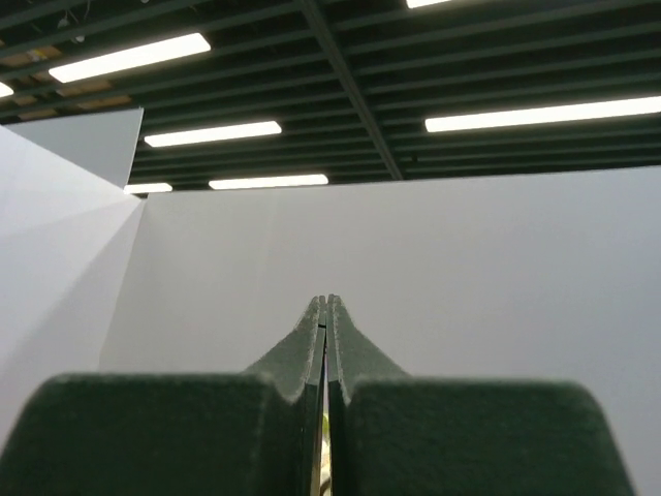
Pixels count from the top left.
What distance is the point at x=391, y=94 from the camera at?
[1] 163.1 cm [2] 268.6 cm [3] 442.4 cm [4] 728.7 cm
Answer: 2
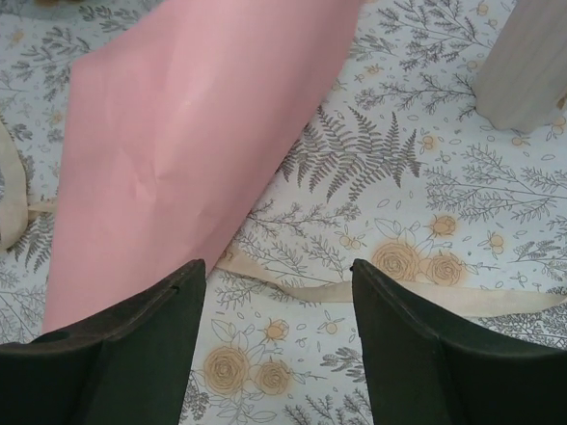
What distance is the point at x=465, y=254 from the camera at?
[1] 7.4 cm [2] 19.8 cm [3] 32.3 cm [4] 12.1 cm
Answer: 3
